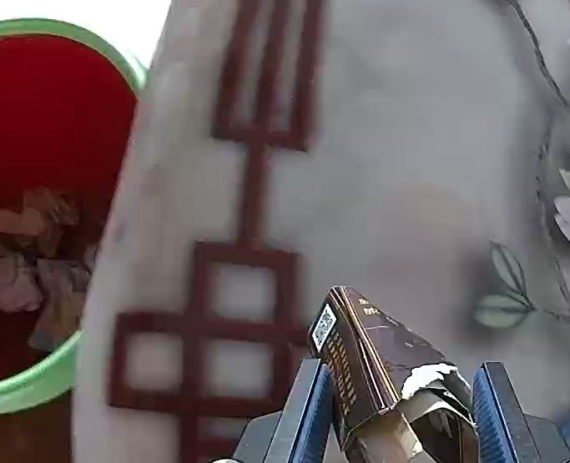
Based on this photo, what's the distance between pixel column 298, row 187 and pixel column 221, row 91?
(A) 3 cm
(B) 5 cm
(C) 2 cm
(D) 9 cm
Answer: B
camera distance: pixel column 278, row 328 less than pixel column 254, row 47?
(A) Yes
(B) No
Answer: A
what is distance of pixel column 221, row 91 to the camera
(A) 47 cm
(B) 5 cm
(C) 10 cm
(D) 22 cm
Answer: D
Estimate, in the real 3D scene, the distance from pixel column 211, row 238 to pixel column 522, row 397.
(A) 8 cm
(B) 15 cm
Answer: B
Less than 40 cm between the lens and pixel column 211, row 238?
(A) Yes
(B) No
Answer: A
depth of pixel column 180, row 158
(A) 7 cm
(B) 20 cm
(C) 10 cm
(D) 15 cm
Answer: B
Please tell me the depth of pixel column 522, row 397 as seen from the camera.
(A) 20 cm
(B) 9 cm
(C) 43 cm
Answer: A
